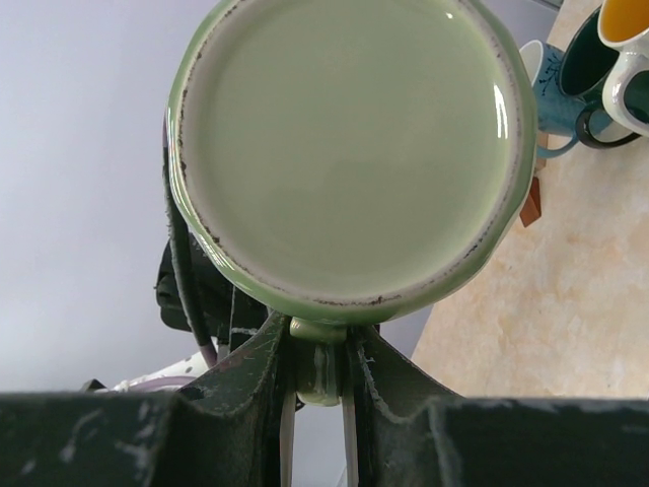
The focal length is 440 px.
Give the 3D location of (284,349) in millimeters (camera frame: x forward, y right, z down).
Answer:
(97, -9, 23)

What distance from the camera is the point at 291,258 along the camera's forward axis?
9.4 centimetres

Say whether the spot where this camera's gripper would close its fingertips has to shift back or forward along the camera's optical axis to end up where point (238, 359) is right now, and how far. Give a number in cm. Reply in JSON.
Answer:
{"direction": "back", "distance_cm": 5.6}

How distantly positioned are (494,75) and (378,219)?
0.040 meters

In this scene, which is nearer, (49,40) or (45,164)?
(49,40)

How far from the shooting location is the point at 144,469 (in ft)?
0.100

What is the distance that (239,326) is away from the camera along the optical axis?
0.214 m

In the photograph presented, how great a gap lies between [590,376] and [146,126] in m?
0.657

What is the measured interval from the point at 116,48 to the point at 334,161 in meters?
0.681

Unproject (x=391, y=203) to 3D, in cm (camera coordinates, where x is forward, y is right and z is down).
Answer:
(9.4, 1.4, -0.9)

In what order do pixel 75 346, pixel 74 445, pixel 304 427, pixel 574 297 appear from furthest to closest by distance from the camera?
pixel 304 427 > pixel 75 346 > pixel 574 297 > pixel 74 445

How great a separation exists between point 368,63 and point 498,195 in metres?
0.039

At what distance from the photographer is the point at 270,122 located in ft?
0.307

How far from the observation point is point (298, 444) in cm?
85.5

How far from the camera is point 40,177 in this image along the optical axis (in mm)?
679

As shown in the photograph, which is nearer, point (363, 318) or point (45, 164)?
point (363, 318)

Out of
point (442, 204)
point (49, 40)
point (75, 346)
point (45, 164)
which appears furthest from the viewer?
point (75, 346)

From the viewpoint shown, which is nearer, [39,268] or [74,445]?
[74,445]

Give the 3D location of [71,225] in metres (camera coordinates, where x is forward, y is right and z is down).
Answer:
(0.702, -0.403, -0.028)

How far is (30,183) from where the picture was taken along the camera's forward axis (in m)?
0.681

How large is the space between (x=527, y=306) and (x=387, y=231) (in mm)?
456

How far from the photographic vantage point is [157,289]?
0.294m

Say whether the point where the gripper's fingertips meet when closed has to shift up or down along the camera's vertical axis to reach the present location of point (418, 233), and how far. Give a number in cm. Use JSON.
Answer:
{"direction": "up", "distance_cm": 2.4}

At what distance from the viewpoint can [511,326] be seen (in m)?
0.507

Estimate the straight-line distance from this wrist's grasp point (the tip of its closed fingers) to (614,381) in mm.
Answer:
325

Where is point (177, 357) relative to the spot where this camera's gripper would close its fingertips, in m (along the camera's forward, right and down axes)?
(0.625, -0.257, 0.179)

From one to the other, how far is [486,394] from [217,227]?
505 millimetres
